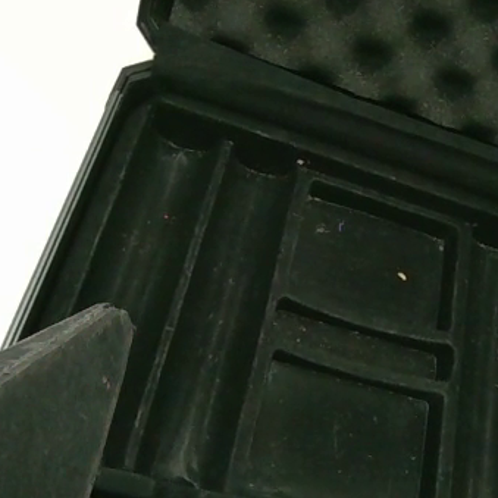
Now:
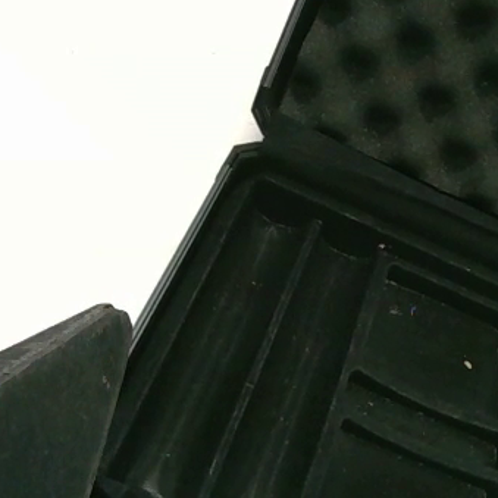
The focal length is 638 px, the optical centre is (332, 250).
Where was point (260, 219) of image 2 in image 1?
[165, 145]
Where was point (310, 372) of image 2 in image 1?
[236, 304]
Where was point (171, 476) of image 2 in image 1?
hidden
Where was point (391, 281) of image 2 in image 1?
[315, 198]
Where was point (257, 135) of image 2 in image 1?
[147, 52]
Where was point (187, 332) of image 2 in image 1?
[94, 280]
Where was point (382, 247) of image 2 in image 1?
[301, 163]
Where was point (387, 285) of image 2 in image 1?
[310, 202]
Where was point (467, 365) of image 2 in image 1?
[402, 276]
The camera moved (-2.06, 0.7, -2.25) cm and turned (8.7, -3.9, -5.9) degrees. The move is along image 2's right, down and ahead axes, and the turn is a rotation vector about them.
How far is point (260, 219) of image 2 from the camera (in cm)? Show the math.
In image 1: (165, 145)
Lens distortion: small
With the camera's turn undone = (165, 145) rotated by (-8.7, 3.9, 5.9) degrees = (219, 230)
Shift in x = 219 − 260 = -41 px
Pixels from centre = 219 − 332 = -113 px
Depth = (focal length × move right − pixels from centre × move ahead) ÷ shift = (638 × (-2.06) − (-113) × (-2.25)) ÷ (-41) = (-1314.28 − 254.25) ÷ (-41) = -1568.53 ÷ (-41) = 38.3 cm
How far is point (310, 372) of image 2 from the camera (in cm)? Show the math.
In image 1: (236, 304)
Lens distortion: small
With the camera's turn undone = (236, 304) rotated by (-8.7, 3.9, 5.9) degrees = (268, 394)
Shift in x = 268 − 310 = -42 px
Pixels from centre = 268 − 332 = -64 px
Depth = (focal length × move right − pixels from centre × move ahead) ÷ shift = (638 × (-2.06) − (-64) × (-2.25)) ÷ (-42) = (-1314.28 − 144) ÷ (-42) = -1458.28 ÷ (-42) = 34.7 cm
